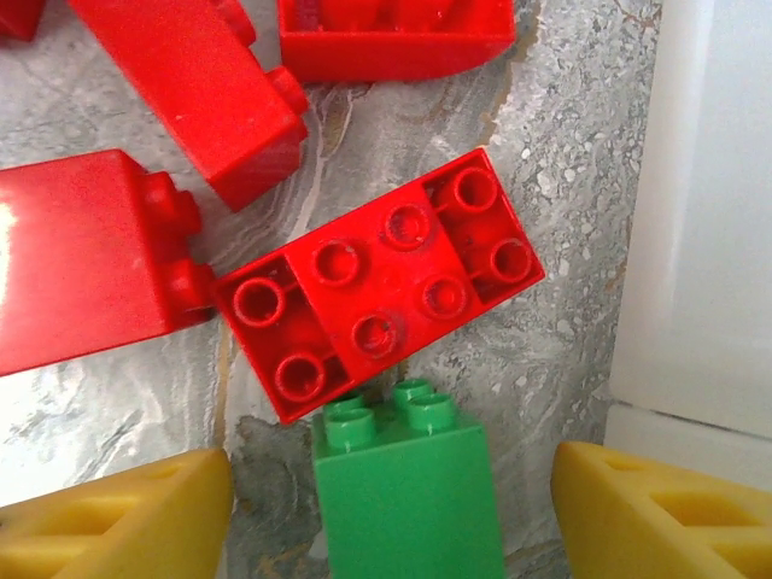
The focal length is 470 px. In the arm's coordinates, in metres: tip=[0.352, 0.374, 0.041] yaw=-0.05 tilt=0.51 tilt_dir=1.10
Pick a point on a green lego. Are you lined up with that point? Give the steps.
Green lego: pixel (401, 465)
Where the gripper would land: (393, 468)
Error right in the picture ≈ 0.000 m
Error up in the picture ≈ 0.004 m
Picture right, in the arm's axes = (cos(yaw), sin(yaw)) = (cos(-0.05), sin(-0.05)) = (0.999, -0.050)
Picture up, in the arm's axes = (-sin(yaw), cos(yaw)) = (0.050, 0.999)
Move = error right * picture right + error up * picture up = 0.000 * (0.999, -0.050) + 0.004 * (0.050, 0.999) = (0.000, 0.004) m
Target = tip + move = (0.352, 0.374) + (0.000, 0.004) = (0.352, 0.378) m
Distance to move = sqrt(0.000^2 + 0.004^2) = 0.004 m
Lined up (within 0.02 m)? 0.004 < 0.02, so yes
